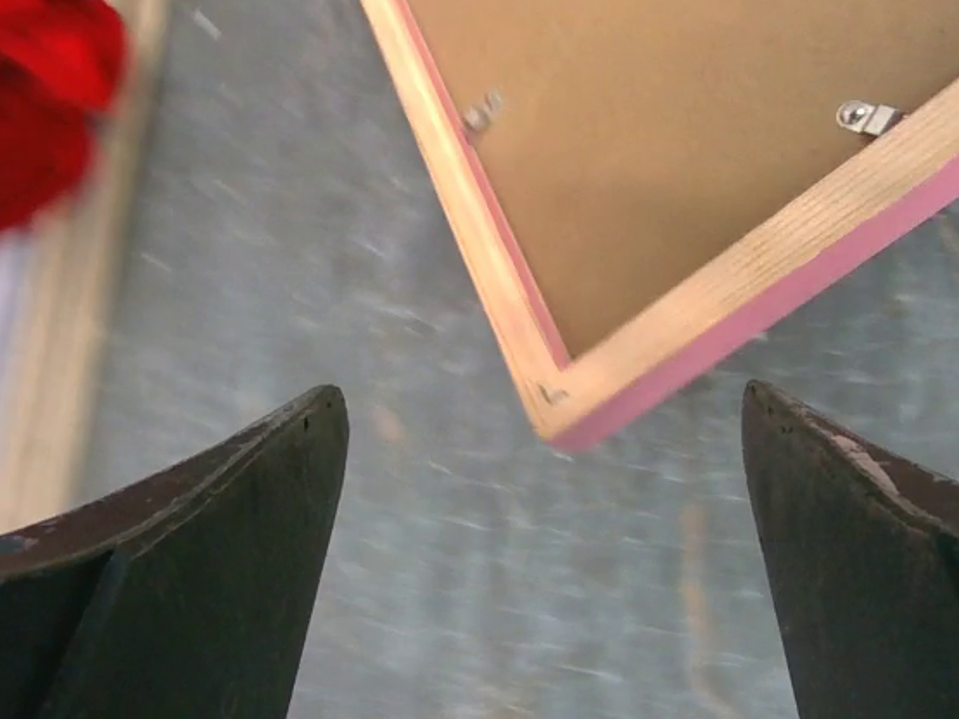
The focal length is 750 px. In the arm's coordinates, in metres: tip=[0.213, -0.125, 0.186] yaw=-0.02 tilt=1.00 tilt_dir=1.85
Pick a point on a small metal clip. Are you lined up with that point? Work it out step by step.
Small metal clip: at (866, 118)
Where the gripper would land if it went straight down: (625, 385)
Gap right in the picture ≈ 0.061 m
Gap up in the picture ≈ 0.066 m
Picture right, in the arm's axes = (cos(yaw), sin(yaw)) = (cos(-0.02), sin(-0.02)) = (1.000, -0.020)
Picture up, in the arm's axes = (-sin(yaw), cos(yaw)) = (0.020, 1.000)
Move = gap right × picture right + gap up × picture up = 0.061 × (1.000, -0.020) + 0.066 × (0.020, 1.000) = (0.062, 0.065) m
Target = tip + move = (0.213, -0.125) + (0.062, 0.065) = (0.275, -0.060) m
Distance to move = √(0.062² + 0.065²) = 0.090 m
Lined up (within 0.02 m)? 0.090 ≥ 0.02, so no
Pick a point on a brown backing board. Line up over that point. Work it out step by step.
Brown backing board: at (674, 19)
Where the gripper would land if it went straight down: (625, 385)
Gap right in the picture ≈ 0.007 m
Gap up in the picture ≈ 0.110 m
Picture right, in the arm's axes = (cos(yaw), sin(yaw)) = (cos(-0.02), sin(-0.02)) = (1.000, -0.020)
Picture up, in the arm's axes = (-sin(yaw), cos(yaw)) = (0.020, 1.000)
Move = gap right × picture right + gap up × picture up = 0.007 × (1.000, -0.020) + 0.110 × (0.020, 1.000) = (0.009, 0.110) m
Target = tip + move = (0.213, -0.125) + (0.009, 0.110) = (0.222, -0.015) m
Distance to move = √(0.009² + 0.110²) = 0.110 m
Lined up to begin with (within 0.02 m)? 0.110 ≥ 0.02, so no
